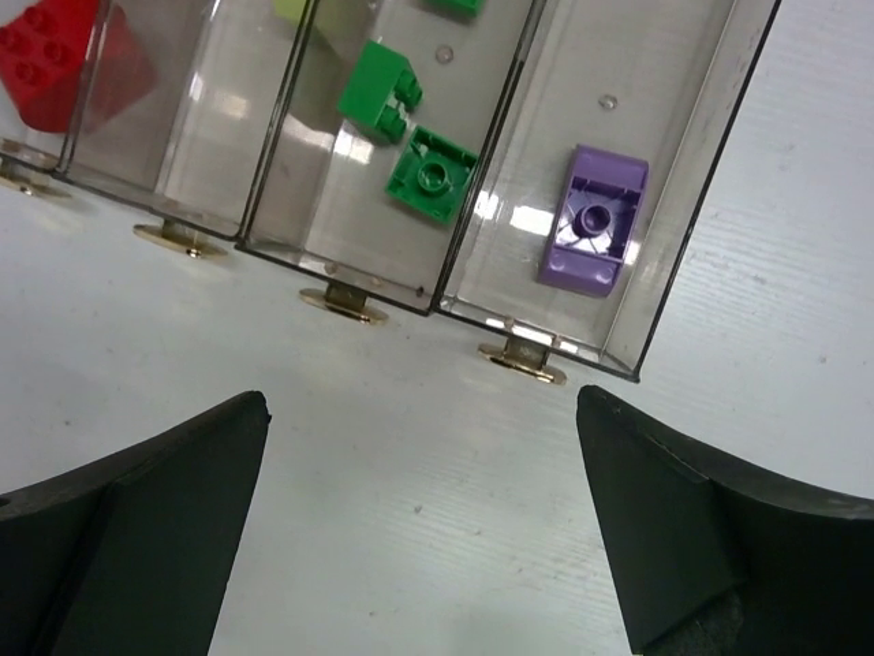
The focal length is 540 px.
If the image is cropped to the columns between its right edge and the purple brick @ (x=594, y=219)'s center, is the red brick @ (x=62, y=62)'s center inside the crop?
no
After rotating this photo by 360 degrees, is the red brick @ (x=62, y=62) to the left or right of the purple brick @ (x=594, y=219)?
left
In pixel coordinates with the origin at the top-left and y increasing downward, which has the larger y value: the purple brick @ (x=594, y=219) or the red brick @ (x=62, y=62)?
the purple brick
